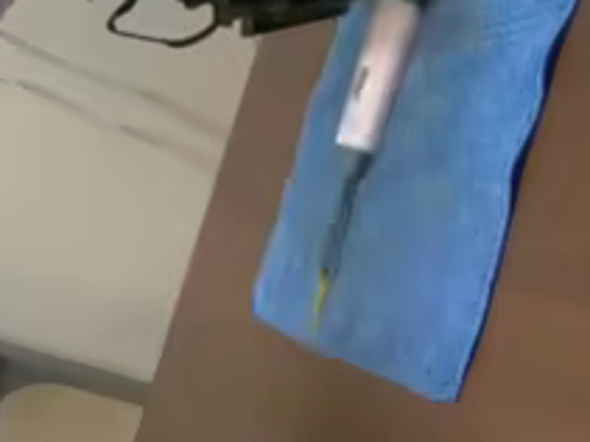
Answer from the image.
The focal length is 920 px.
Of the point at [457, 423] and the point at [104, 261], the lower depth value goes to the point at [457, 423].
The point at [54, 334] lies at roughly 1.70 meters from the camera.
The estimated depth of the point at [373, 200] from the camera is 0.61 meters.
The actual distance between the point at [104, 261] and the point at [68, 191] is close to 0.15 meters.
